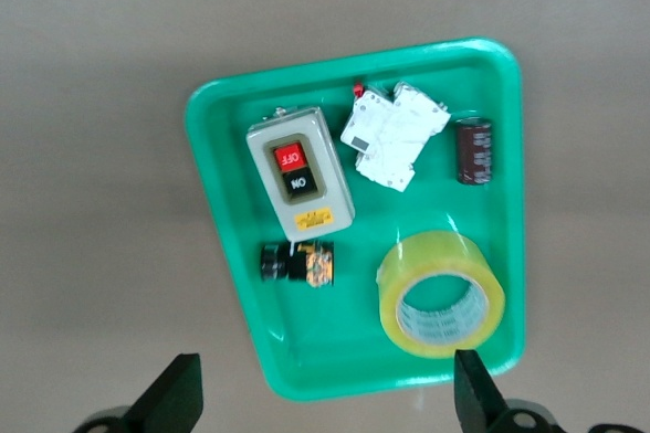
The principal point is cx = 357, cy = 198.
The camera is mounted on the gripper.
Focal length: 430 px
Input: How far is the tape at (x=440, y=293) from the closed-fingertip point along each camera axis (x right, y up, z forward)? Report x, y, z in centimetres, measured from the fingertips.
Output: (9.4, -3.4, 26.9)
